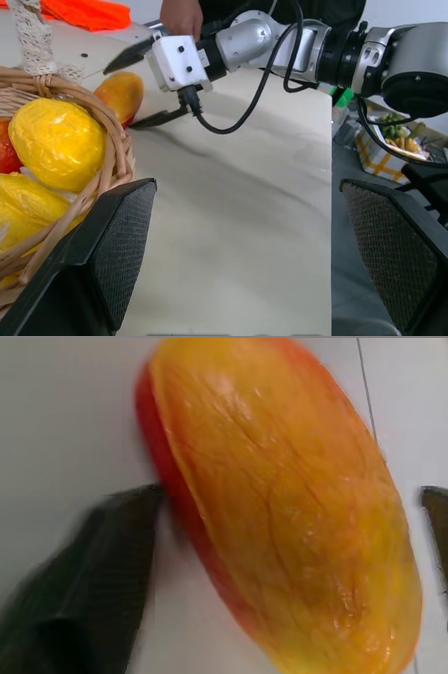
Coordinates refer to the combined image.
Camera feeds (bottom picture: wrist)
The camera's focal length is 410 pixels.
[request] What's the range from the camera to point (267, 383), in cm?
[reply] Estimated at 8.2 cm.
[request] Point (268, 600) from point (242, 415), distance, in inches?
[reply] I get 1.5 in.
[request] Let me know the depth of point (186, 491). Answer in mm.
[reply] Approximately 85 mm.
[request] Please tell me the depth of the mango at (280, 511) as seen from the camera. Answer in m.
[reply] It's about 0.081 m away.
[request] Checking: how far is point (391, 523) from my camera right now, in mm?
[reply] That's 91 mm.
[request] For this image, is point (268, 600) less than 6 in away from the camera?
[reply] Yes
